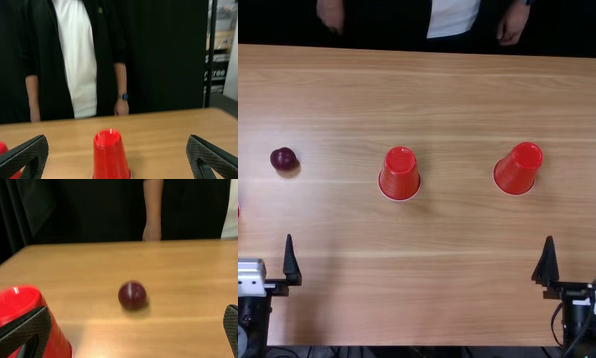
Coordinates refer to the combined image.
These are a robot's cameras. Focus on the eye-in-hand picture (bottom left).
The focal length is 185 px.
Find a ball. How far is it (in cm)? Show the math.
Position in the image: (132, 294)
Opposite edges: (119, 302), (145, 289)
Apparent size = sqrt((145 - 119)^2 + (302 - 289)^2) = 29 px
True size: about 5.2 cm
Distance = focal length * true size / apparent size = 185 * 5.2 / 29 = 33.2 cm
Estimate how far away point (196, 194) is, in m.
0.612
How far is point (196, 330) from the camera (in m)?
0.294
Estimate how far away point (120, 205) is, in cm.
66.1
